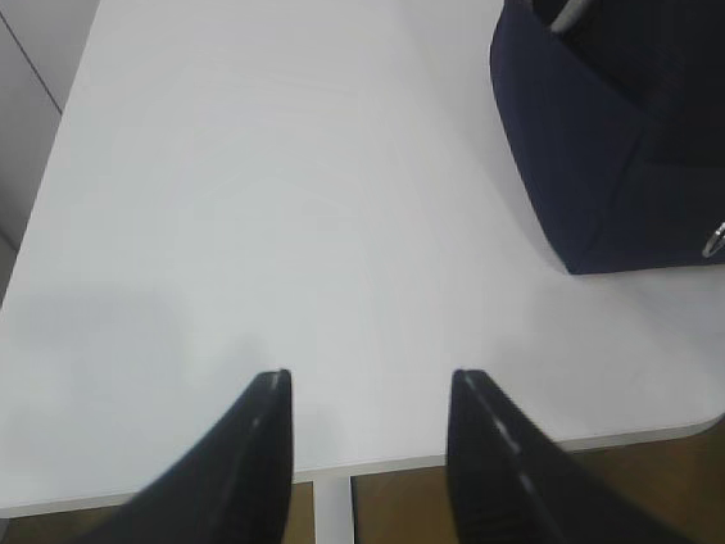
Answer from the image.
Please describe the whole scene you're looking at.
I'm looking down at a mostly bare white table, with a dark navy fabric bag at the upper right, cut off by the edge of the view. Two black gripper fingers reach in from the bottom, and a brown floor shows beyond the table's near edge.
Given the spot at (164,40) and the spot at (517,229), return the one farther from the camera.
The spot at (164,40).
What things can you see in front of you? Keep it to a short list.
White table, dark navy fabric bag, brown floor, gripper fingers.
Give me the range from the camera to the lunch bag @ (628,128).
27.4 cm.
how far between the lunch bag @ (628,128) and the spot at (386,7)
31.8 cm.
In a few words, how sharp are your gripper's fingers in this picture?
Blurry and out of focus.
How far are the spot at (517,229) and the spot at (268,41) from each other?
26.7 cm.
